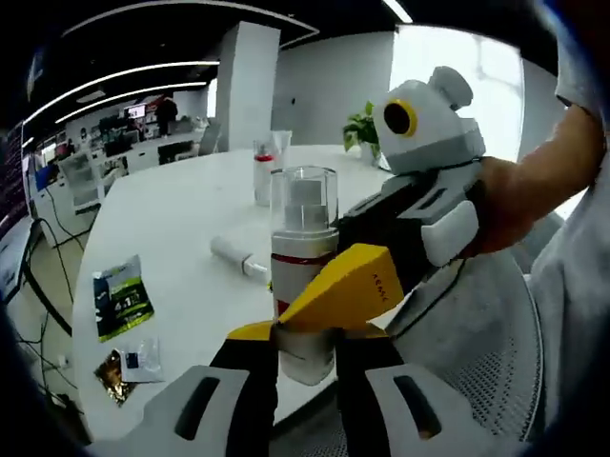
[request] Which is closer: the surface at (294, 65), the red-collared bottle @ (262, 174)?
[reply] the red-collared bottle @ (262, 174)
[request] Which is closer: the surface at (328, 111), the white tube @ (238, 258)?
[reply] the white tube @ (238, 258)
[request] Which is closer: the round white table @ (181, 238), the white pump bottle @ (303, 276)?
[reply] the white pump bottle
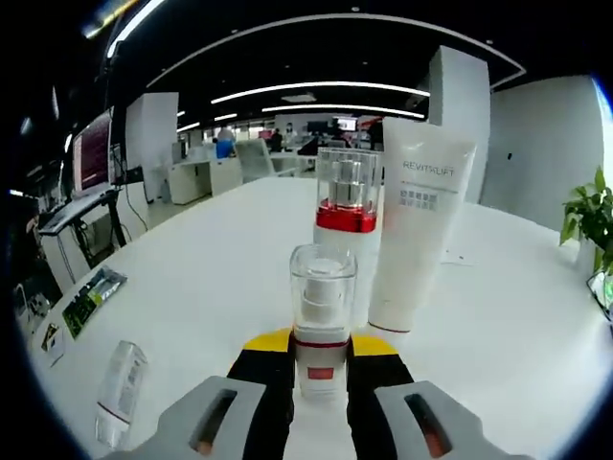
[request] Which is closer: the surface at (458, 287), the small pump bottle @ (323, 316)?
[reply] the small pump bottle @ (323, 316)
[request] Which is closer: the surface at (459, 148), the surface at (173, 171)?
[reply] the surface at (459, 148)
[request] Which is closer: the surface at (201, 345), the surface at (334, 409)?
[reply] the surface at (334, 409)
